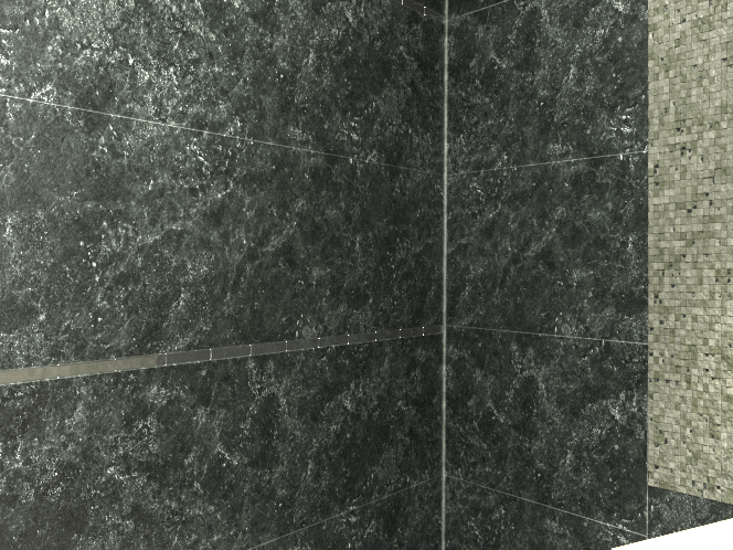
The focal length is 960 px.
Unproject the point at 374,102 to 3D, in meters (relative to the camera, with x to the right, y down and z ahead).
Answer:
(0.03, -0.56, 3.17)

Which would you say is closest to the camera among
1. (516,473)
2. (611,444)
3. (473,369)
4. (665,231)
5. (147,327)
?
(147,327)

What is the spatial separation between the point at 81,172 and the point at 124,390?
1.64ft

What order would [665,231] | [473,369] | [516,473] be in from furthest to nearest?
[473,369], [516,473], [665,231]

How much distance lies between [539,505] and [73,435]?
58.7 inches

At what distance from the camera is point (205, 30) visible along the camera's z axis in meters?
2.55

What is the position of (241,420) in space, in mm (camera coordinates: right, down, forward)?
(-323, 385, 2668)

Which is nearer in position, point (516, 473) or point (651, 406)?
point (651, 406)

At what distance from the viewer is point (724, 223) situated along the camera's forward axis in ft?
7.85

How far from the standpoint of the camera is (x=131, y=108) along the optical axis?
2360 millimetres

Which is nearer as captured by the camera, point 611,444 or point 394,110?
point 611,444

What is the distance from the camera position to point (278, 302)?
279cm

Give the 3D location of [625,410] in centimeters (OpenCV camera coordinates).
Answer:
(75, 39, 272)

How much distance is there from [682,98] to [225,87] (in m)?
1.21

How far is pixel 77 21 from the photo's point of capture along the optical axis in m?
2.24

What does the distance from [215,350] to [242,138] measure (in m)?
0.56

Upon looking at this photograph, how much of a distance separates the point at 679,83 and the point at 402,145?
41.7 inches

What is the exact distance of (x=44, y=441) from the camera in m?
2.18

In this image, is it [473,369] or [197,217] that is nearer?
[197,217]

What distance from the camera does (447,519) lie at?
3536 millimetres

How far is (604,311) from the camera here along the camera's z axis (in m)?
2.80

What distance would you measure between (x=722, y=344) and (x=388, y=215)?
4.10 feet

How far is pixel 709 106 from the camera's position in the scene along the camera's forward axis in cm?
245
